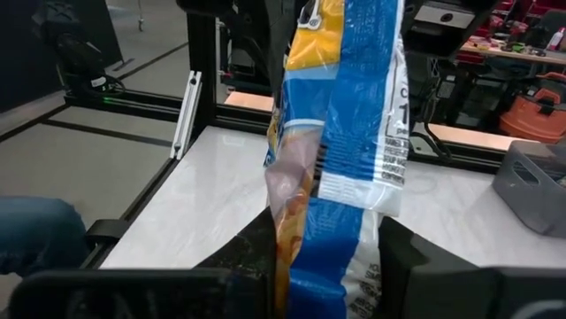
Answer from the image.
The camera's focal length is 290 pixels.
Camera distance of the spot at [123, 113] (millimeters)?
568 mm.
How far back from the lens is the spot at [531, 143] (millimeters)?
469 mm.
At what distance from the camera does the spot at [440, 214] appear (millimeters)?
414 mm.
What's the distance from my viewpoint to the spot at [378, 261] (millimeters)?
71 mm.
What is the depth value of the spot at [312, 66] (millimeters)?
84 mm.
How far away does the spot at [156, 217] sit from the point where this was shot (millimeters)?
348 mm.
Estimate how far the spot at [531, 143] lies from the spot at [156, 217] in the physical scene. [millimeters]
587 mm.
What depth does the camera see the spot at [334, 214] at (millimeters)?
71 mm.
